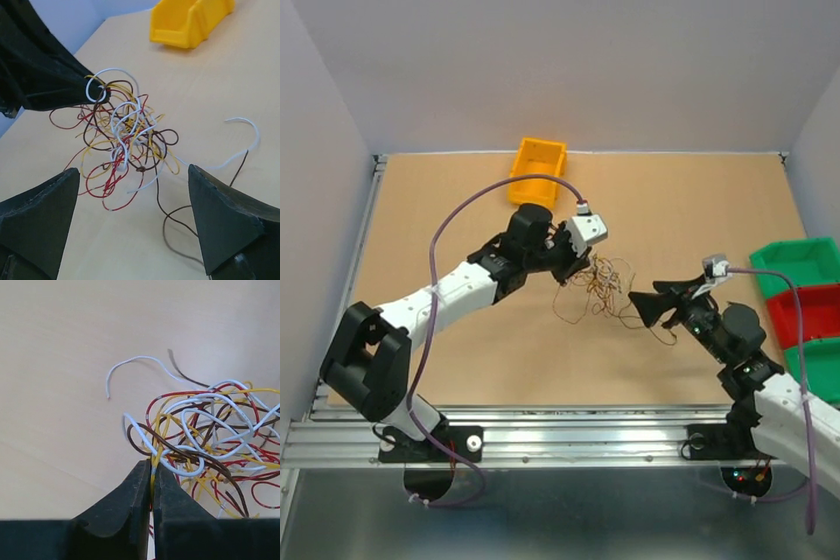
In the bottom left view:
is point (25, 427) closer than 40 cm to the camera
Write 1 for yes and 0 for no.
1
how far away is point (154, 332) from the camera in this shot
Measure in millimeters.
The depth is 334 mm.
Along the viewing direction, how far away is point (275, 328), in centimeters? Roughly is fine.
About 31 cm.
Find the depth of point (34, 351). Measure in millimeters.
Maybe 354 mm.
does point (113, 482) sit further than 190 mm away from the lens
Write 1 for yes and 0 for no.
1
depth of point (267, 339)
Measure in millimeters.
That's 310 mm.
